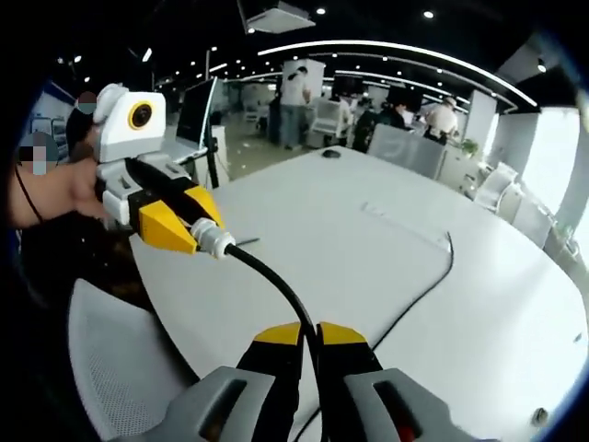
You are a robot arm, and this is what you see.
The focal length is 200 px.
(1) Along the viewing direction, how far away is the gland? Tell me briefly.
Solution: About 11.1 cm from the camera.
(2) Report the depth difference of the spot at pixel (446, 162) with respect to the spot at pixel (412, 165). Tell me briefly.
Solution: Approximately 133.4 cm.
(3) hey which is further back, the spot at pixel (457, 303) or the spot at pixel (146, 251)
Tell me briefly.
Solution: The spot at pixel (146, 251), it's more distant.
